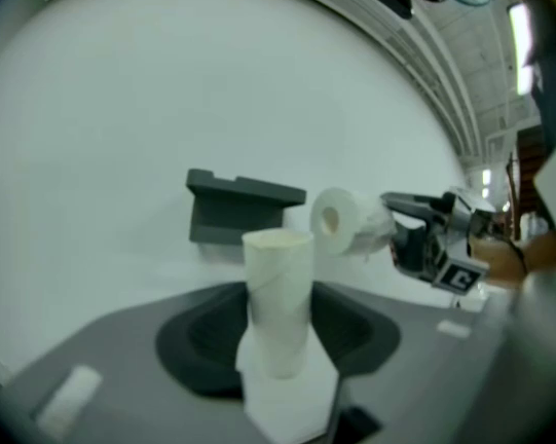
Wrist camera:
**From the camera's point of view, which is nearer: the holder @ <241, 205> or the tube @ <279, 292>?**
the tube

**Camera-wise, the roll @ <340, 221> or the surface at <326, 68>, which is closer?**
the roll @ <340, 221>

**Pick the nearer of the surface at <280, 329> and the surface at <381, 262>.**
the surface at <280, 329>

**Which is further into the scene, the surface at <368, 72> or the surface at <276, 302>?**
the surface at <368, 72>

